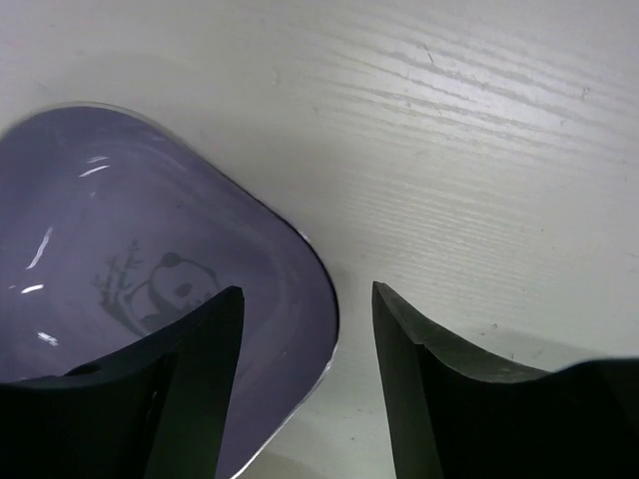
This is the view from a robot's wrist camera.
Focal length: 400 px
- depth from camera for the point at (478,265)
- Around 6.8 in.
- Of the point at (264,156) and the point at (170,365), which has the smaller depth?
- The point at (170,365).
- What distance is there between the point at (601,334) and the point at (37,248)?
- Around 10.1 in.
